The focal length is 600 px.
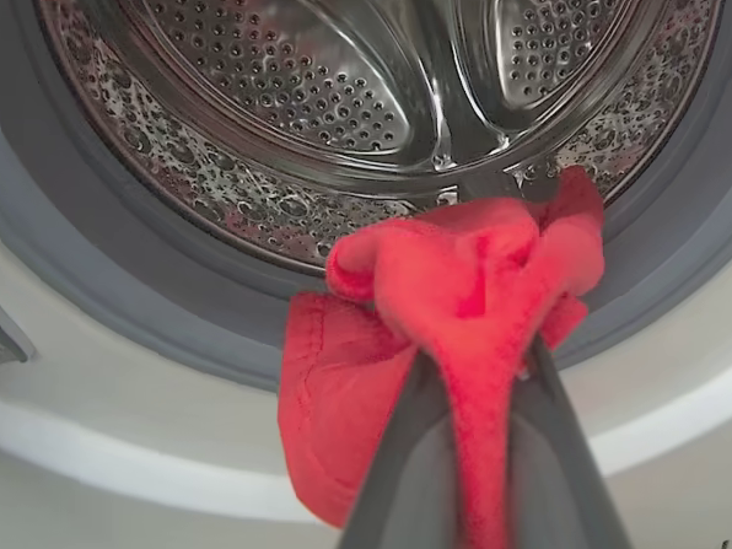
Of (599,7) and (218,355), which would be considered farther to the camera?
(599,7)

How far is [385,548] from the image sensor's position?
62 millimetres

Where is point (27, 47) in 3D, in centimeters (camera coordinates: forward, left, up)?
(22.1, 11.7, 7.9)

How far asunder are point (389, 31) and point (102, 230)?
32.5 centimetres

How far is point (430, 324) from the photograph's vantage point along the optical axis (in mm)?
89

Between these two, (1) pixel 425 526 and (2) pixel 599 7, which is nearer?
(1) pixel 425 526

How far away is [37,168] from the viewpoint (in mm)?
220

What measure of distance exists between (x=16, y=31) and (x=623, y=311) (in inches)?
10.23

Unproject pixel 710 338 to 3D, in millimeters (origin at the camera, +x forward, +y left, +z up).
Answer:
(279, -169, -34)

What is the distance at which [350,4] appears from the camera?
46.8cm

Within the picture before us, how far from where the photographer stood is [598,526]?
0.198ft

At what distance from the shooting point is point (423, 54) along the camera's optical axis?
50.3cm

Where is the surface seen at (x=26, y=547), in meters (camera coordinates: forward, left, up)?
(0.333, 0.161, -0.130)

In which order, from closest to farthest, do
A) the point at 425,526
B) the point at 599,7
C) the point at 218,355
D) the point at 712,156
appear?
the point at 425,526
the point at 712,156
the point at 218,355
the point at 599,7

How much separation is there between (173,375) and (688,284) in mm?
229

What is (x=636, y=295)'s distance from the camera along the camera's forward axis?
0.844 feet

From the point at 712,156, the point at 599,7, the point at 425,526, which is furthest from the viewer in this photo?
the point at 599,7

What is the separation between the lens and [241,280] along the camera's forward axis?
29.9cm

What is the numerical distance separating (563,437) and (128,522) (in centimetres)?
30.0

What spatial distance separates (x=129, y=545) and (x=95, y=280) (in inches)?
6.29

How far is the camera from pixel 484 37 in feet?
1.625

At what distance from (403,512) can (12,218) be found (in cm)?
20.7

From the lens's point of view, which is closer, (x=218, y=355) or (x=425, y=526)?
(x=425, y=526)
